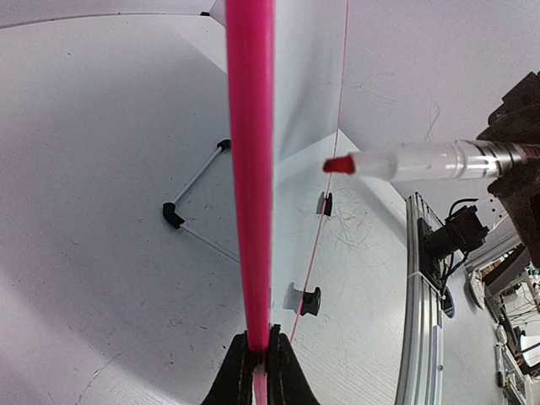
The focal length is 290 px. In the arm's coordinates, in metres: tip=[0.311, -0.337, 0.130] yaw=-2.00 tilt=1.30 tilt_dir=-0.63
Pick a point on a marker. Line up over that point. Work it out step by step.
Marker: pixel (458, 159)
Spot straight below the gripper: (163, 376)
Offset right in the picture ≈ -0.006 m, ignoring height (the point only appears right of the landing spot because of the viewpoint)
Offset up in the picture ≈ 0.011 m
Picture right, in the arm's axes = (cos(yaw), sin(yaw)) = (cos(-2.00), sin(-2.00)) = (-0.416, -0.909)
Picture up, in the arm's axes = (-sin(yaw), cos(yaw)) = (0.909, -0.416)
Move = offset right × picture right + offset up × picture up = -0.006 × (-0.416, -0.909) + 0.011 × (0.909, -0.416) = (0.012, 0.001) m
Goal = tip + move = (0.311, -0.337) + (0.012, 0.001) = (0.323, -0.336) m
Length of the move = √(0.012² + 0.001²) = 0.012 m
Already lined up (within 0.02 m)? 0.012 < 0.02, so yes
